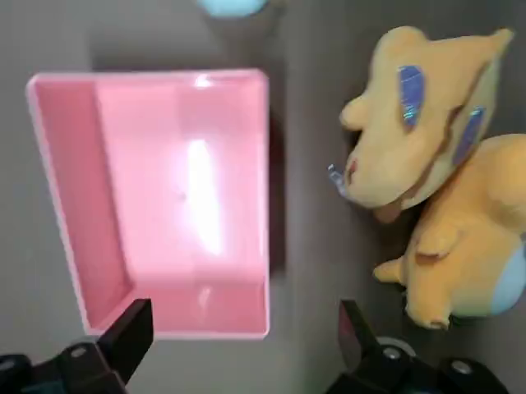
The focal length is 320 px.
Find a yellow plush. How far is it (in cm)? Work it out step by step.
Position in the image: (400, 162)
Opposite edges: (368, 207), (458, 37)
Size in pixels = sqrt((458 - 368)^2 + (207 - 37)^2) = 192 px
Physical size ≈ 19.1 cm
Depth = focal length * physical size / size in pixels = 320 * 19.1 / 192 = 31.8 cm
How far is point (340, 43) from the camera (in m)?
0.39
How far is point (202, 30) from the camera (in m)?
0.39
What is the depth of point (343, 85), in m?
0.41
